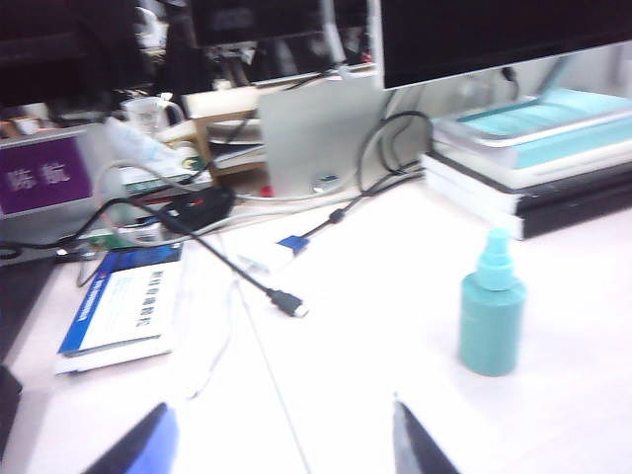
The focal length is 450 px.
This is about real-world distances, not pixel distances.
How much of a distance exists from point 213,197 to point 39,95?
0.26 meters

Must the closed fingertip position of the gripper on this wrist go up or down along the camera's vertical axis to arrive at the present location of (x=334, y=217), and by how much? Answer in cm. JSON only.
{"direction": "up", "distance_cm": 6.6}

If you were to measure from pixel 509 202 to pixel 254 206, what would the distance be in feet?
1.18

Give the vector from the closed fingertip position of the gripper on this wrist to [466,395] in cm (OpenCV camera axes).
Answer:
(11.5, 7.9, 24.0)

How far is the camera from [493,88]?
2.168ft

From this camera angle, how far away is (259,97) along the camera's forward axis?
0.61 meters

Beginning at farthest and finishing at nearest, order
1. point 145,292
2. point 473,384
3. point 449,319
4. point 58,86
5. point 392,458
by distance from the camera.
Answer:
point 58,86 → point 145,292 → point 449,319 → point 473,384 → point 392,458

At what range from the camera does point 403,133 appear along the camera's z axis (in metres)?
0.68

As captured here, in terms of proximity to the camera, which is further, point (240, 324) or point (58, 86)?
point (58, 86)

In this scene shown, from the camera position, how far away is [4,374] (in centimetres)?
35.6

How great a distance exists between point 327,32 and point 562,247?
0.47 metres

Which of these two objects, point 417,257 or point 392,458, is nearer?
point 392,458

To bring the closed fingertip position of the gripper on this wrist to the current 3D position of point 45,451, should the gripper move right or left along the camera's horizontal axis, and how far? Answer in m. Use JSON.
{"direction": "left", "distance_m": 0.195}

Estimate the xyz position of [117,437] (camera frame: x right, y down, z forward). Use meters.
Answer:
(-0.154, 0.148, 0.334)

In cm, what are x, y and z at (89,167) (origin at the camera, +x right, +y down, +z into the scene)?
(-29.5, -8.9, 56.7)

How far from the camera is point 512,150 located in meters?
0.52

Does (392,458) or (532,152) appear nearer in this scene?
(392,458)

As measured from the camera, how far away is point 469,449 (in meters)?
0.30

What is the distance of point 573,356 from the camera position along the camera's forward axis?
0.36 m

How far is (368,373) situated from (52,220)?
458mm

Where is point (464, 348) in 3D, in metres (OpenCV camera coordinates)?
(0.110, 0.086, 0.352)

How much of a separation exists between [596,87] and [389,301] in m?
0.66

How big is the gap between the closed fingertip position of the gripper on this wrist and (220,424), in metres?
0.27

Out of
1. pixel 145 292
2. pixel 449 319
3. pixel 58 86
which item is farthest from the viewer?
pixel 58 86

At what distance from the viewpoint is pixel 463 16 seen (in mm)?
487

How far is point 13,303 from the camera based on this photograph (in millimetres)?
493

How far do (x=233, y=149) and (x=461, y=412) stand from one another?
1.656 ft
